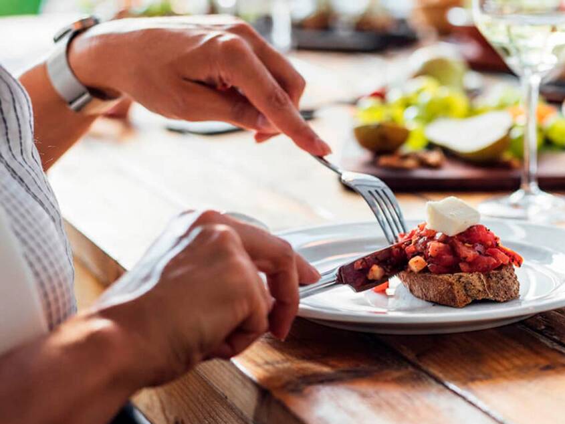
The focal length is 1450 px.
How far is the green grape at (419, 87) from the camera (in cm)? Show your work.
Opposite edges: (403, 86), (441, 85)
Physical size ≈ 3.5 cm
Size in the image = √((441 − 403)² + (86 − 85)²) = 38 px
Distance = focal length × physical size ÷ size in the image = 1450 × 3.5 ÷ 38 = 133.6 cm
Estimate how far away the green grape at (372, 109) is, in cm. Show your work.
Opposite edges: (356, 110), (387, 110)
Physical size ≈ 2.7 cm
Size in the image = 387 − 356 = 31 px
Distance = focal length × physical size ÷ size in the image = 1450 × 2.7 ÷ 31 = 126.3 cm
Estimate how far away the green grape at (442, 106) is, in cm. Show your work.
Opposite edges: (423, 105), (469, 105)
Physical size ≈ 4.1 cm
Size in the image = 469 − 423 = 46 px
Distance = focal length × physical size ÷ size in the image = 1450 × 4.1 ÷ 46 = 129.2 cm
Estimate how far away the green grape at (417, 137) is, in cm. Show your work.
Opposite edges: (416, 123), (416, 150)
Physical size ≈ 2.3 cm
Size in the image = 150 − 123 = 27 px
Distance = focal length × physical size ÷ size in the image = 1450 × 2.3 ÷ 27 = 123.5 cm
